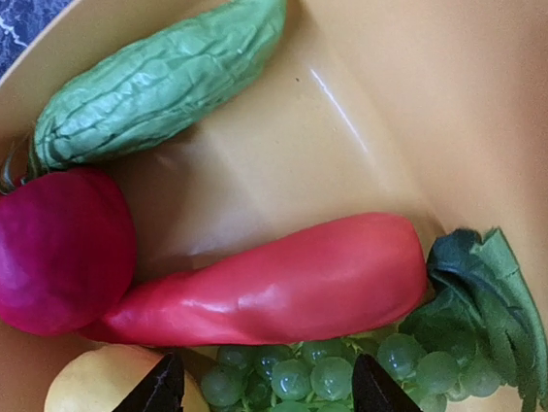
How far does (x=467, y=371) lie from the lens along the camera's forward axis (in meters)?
0.111

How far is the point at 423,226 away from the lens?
135 mm

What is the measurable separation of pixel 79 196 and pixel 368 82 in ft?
0.384

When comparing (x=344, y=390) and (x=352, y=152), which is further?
(x=352, y=152)

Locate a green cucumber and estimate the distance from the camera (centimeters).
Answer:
(160, 81), 10.4 centimeters

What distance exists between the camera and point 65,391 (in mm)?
94

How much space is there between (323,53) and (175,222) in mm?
101

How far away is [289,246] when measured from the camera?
0.114 metres

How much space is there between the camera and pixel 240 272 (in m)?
0.113

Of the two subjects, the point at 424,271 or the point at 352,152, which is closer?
the point at 424,271

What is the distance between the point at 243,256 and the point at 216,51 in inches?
2.83

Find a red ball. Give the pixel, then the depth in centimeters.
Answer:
(48,251), 9.0 centimeters

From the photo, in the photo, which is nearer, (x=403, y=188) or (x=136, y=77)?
(x=136, y=77)

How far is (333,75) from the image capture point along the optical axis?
0.434ft

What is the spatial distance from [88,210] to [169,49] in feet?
0.204

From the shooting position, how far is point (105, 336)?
12.2cm

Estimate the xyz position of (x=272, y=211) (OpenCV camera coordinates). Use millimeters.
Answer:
(-1, 2, 145)

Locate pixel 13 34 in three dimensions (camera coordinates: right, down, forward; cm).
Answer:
(-17.7, -11.6, 15.6)

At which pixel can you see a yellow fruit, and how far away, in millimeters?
(87, 392), 94 millimeters

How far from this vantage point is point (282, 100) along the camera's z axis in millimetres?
138
